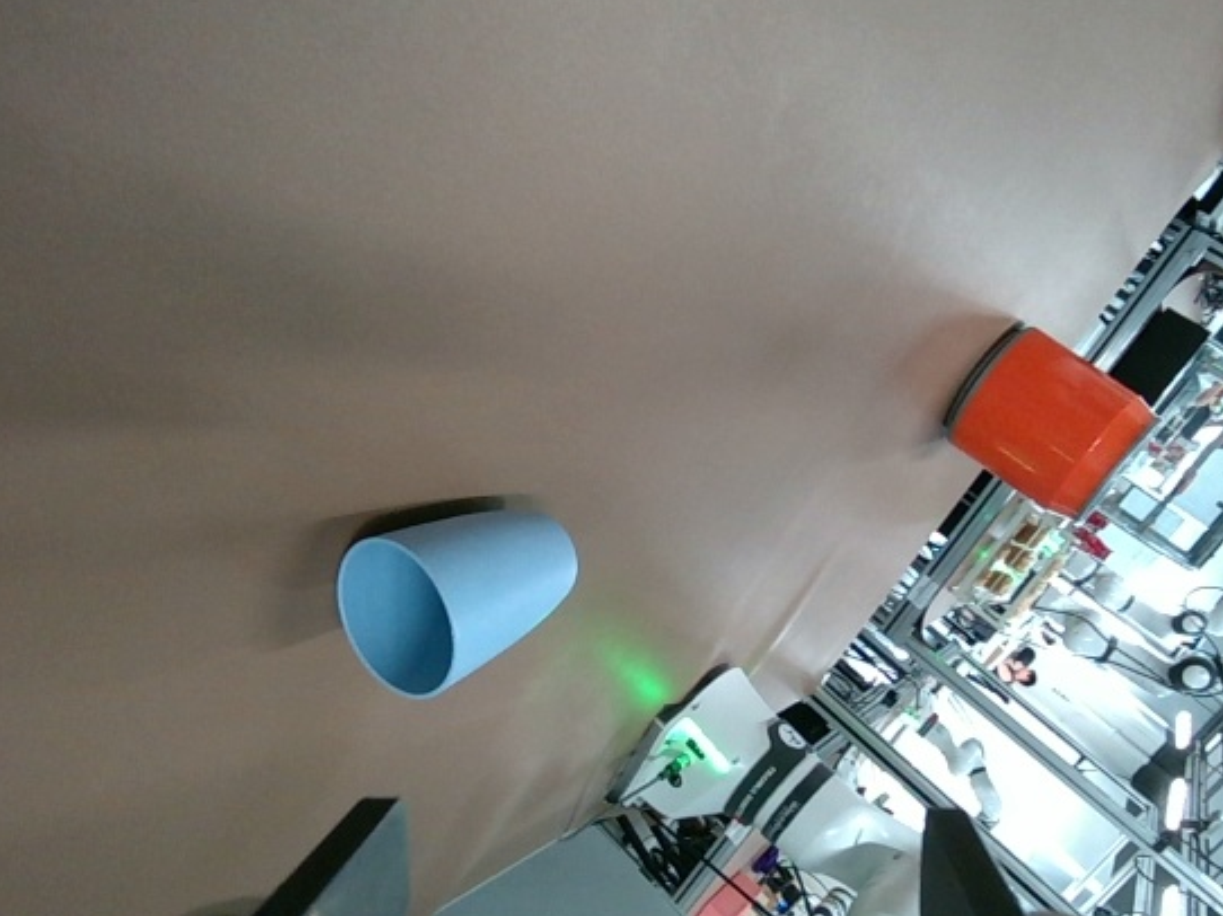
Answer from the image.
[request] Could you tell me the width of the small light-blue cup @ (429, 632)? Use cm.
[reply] 7.7
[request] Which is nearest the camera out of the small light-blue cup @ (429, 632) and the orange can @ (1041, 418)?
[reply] small light-blue cup
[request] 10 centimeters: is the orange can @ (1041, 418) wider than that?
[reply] yes
